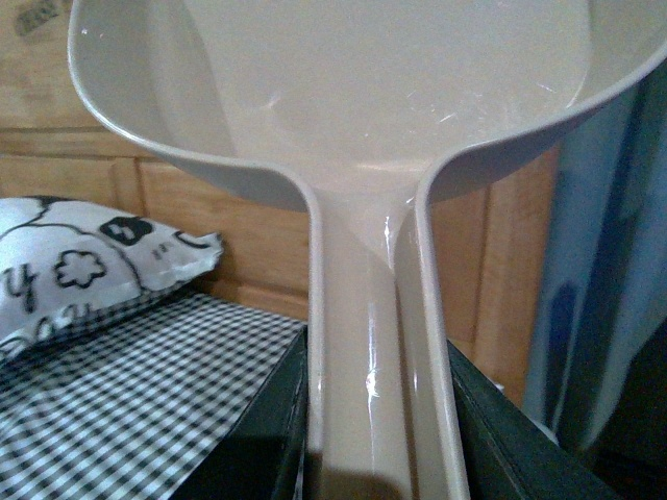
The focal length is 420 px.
(1) How far is point 513,244 to the checked sheet at 126,395? I need it in m.
Solution: 0.501
(2) What's the camera's distance to the pillow at 82,261? I need it in m.
Solution: 0.565
(3) If I'm looking through this camera, how far away is the checked sheet at 126,395? I need it in m.
Solution: 0.484
(4) What is the Euclidean distance between the dustpan at 385,104 and the pillow at 82,261? I need it in m.
Solution: 0.534
(5) What's the depth to the dustpan at 385,104? I need it in m.
Solution: 0.184
